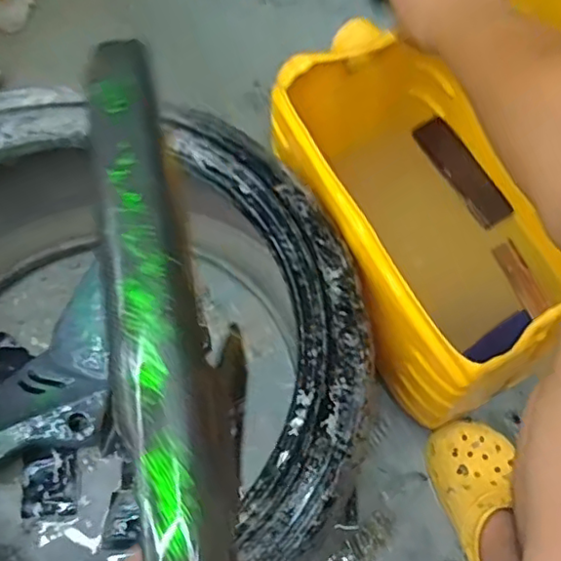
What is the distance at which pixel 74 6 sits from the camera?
1.10 meters

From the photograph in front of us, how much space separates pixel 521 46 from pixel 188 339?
265 mm

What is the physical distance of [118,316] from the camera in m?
0.35

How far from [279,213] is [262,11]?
56.4 cm

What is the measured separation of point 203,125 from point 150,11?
0.50m

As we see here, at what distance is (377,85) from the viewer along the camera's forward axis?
2.556ft

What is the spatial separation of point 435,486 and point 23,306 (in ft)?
1.92

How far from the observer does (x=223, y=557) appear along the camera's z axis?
0.30 meters

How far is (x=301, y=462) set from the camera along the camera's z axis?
51.3 centimetres

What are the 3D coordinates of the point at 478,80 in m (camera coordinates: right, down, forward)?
(0.128, -0.119, 0.420)

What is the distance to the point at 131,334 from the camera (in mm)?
343

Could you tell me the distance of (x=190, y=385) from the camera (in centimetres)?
33.4

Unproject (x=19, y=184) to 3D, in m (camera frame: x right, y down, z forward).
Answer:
(-0.321, -0.102, 0.825)

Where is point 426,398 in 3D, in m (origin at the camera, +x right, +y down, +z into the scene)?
(0.163, 0.135, 0.650)

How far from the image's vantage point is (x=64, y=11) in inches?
43.06

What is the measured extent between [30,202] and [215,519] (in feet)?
2.08

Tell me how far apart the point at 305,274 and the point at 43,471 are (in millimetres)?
420

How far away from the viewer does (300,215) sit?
2.067 ft
